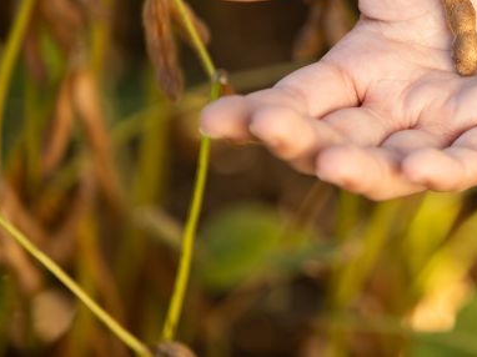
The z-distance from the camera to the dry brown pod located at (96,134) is 60.5 cm.
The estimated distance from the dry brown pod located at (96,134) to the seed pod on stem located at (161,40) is 9.0 cm.
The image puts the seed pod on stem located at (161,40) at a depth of 53.3 cm.
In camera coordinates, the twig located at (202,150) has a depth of 51.5 cm.
